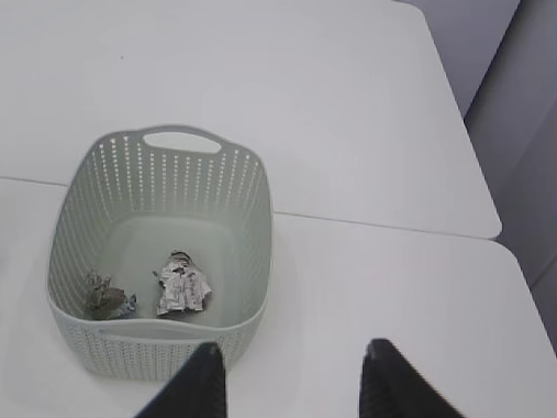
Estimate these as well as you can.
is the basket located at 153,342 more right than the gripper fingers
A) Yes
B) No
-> B)
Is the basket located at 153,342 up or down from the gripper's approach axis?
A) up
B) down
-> B)
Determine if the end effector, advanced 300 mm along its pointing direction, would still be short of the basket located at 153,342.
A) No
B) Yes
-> A)
